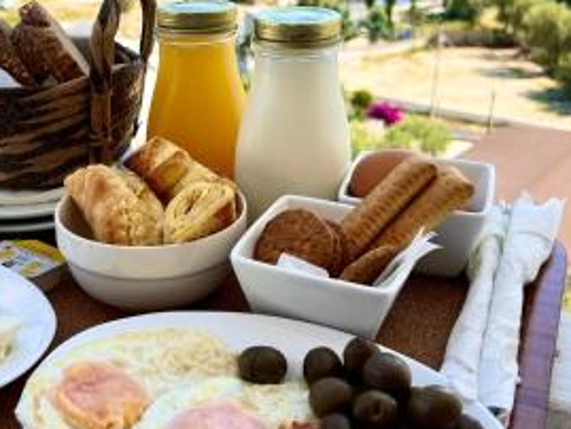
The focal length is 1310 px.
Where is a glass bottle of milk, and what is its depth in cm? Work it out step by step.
Position in the image: (293, 109)
Endpoints: (285, 194), (304, 7)
Size in pixels = sqrt((304 - 285)^2 + (194 - 7)^2) = 188 px
Real size: about 12.9 cm
Distance = focal length * real size / size in pixels = 1310 * 12.9 / 188 = 89.9 cm
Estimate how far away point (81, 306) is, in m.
0.85
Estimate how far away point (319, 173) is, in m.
0.91
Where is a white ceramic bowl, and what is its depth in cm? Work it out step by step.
Position in the image: (145, 264)
Endpoints: (62, 253), (228, 272)
Size in pixels = sqrt((228 - 62)^2 + (272 - 253)^2) = 167 px
Real size: about 10.4 cm
Distance = focal length * real size / size in pixels = 1310 * 10.4 / 167 = 81.6 cm
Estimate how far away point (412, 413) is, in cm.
66.0
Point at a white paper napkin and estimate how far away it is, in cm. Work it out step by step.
Position in the image: (510, 296)
Endpoints: (489, 406), (535, 204)
Size in pixels = sqrt((535 - 489)^2 + (406 - 204)^2) = 207 px
Real size: about 13.4 cm
Distance = focal length * real size / size in pixels = 1310 * 13.4 / 207 = 84.8 cm
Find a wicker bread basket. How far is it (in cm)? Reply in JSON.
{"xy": [26, 111], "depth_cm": 91.9}
